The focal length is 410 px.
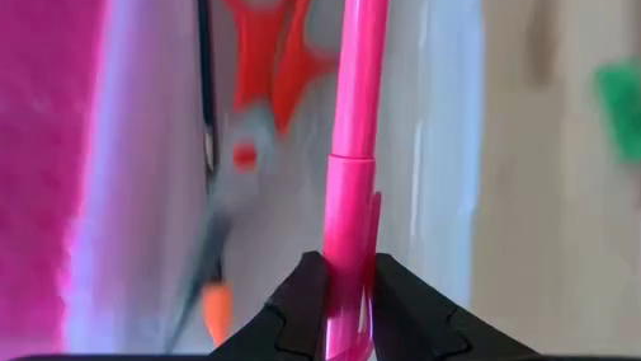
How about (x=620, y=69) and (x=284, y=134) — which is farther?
(x=620, y=69)

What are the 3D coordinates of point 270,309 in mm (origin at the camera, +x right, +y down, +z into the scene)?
(-9, 23, 72)

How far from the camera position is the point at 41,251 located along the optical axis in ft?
0.53

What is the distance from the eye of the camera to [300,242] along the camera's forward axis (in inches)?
6.79

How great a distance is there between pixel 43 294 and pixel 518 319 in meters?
0.20

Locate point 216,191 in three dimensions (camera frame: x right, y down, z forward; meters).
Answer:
(-0.043, 0.005, 0.171)

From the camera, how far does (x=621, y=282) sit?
198mm

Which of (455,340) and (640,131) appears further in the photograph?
(640,131)

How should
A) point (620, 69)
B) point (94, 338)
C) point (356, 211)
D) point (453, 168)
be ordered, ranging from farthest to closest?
point (620, 69)
point (453, 168)
point (94, 338)
point (356, 211)

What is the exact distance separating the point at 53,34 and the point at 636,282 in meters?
0.29

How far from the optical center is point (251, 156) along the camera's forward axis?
0.572 ft

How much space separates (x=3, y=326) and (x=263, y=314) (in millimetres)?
146

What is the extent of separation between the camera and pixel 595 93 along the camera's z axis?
0.685 feet

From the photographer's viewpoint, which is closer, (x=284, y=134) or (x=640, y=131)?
(x=284, y=134)

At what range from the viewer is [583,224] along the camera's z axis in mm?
199

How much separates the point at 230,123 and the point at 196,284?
0.222 ft

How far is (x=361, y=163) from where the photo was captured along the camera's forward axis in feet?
0.31

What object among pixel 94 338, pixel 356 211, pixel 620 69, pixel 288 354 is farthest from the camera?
pixel 620 69

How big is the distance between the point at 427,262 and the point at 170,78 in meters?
0.14

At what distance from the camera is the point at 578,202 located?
20.0 centimetres

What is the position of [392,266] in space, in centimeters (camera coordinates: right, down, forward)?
(1.7, 2.0, 9.6)

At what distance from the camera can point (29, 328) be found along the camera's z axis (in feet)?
0.51

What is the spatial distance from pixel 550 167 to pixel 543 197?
0.051 feet
